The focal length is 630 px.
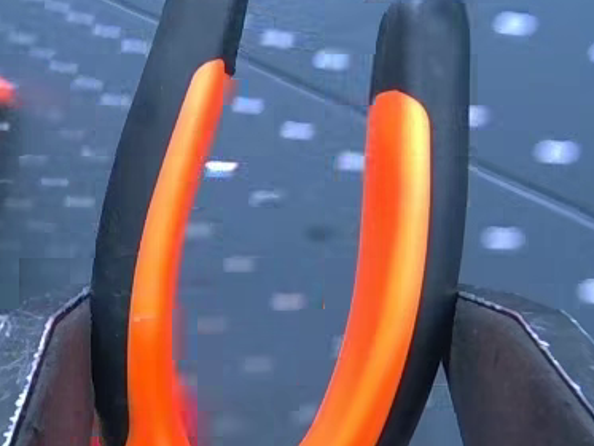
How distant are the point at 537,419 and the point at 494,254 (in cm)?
11.2

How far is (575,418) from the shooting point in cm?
6.9

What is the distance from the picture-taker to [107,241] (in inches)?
3.35

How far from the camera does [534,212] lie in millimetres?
178

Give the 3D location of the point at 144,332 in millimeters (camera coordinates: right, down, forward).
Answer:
(-21, 15, 83)

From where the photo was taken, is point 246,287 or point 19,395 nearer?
point 19,395

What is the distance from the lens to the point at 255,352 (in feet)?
0.73

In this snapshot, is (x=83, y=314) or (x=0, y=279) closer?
(x=83, y=314)

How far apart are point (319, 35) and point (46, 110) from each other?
167mm

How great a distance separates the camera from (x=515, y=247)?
0.18 meters

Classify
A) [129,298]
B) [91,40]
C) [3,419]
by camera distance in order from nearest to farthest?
[3,419]
[129,298]
[91,40]

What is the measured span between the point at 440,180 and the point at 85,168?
0.24 metres

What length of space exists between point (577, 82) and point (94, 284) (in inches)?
5.62

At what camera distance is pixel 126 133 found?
89mm

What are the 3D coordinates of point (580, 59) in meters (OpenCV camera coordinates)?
(0.074, -0.043, 0.175)

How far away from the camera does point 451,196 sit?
0.09m

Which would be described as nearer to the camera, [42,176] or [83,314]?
[83,314]

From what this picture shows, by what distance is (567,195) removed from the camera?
17.4 centimetres

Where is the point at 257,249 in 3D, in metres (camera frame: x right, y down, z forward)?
(-0.015, 0.010, 0.226)

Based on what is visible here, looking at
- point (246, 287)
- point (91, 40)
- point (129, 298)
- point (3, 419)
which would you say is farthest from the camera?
point (91, 40)

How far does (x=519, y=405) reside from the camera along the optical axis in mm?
78

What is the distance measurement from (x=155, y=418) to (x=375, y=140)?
5.1 cm
